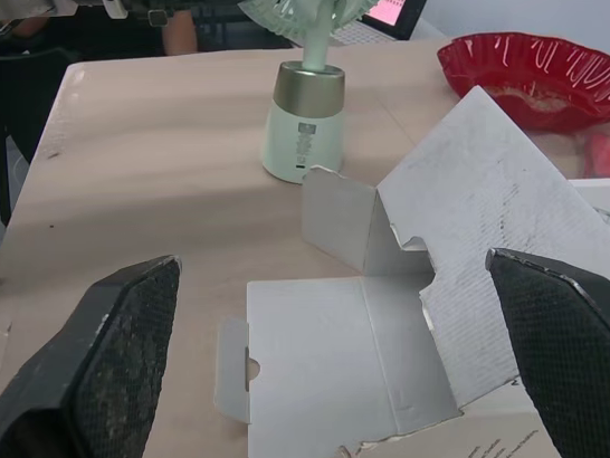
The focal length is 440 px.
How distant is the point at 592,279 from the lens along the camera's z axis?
0.075m

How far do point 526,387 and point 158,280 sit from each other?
0.076 m

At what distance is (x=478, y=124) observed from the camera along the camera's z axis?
221 millimetres

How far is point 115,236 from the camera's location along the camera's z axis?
0.350m

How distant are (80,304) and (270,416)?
195 mm

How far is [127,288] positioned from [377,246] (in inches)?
9.51

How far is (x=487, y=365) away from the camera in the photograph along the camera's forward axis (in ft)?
0.519

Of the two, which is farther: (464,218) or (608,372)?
(464,218)

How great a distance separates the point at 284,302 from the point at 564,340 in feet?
0.783

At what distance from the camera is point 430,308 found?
0.193 m

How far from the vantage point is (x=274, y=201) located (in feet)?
1.263

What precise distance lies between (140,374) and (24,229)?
0.345m

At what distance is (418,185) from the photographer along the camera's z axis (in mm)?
238

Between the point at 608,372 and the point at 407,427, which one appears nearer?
the point at 608,372

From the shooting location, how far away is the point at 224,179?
40.9cm

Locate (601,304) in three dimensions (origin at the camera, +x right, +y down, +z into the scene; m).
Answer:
(0.047, 0.012, 0.069)

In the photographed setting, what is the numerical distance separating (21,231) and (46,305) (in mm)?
89

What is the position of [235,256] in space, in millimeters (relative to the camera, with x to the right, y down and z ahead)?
(-54, 21, 335)

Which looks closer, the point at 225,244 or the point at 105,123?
the point at 225,244

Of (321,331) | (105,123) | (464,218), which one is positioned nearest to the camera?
(464,218)

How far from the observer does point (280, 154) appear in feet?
1.260

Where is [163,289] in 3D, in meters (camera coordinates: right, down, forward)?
(-0.029, 0.013, 0.090)

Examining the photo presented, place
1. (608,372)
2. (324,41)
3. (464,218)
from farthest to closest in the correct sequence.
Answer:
1. (324,41)
2. (464,218)
3. (608,372)
